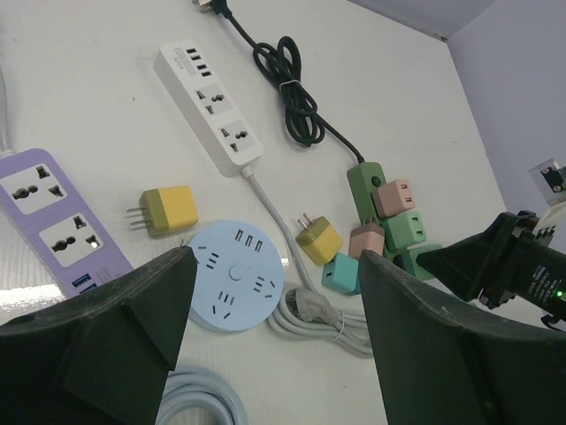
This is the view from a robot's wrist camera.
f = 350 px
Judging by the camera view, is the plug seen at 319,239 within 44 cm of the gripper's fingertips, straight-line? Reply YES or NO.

YES

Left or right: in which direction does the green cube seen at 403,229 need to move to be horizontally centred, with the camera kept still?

left

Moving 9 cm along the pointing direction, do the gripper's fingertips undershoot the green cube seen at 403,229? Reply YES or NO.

YES

